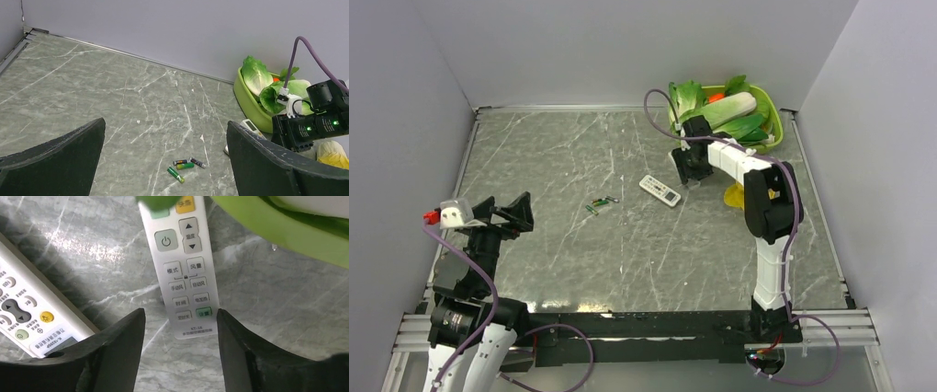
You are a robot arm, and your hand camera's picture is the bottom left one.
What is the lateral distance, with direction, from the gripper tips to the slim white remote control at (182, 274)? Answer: right: 0.2 centimetres
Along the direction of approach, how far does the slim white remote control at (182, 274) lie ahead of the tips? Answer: about 0.9 centimetres
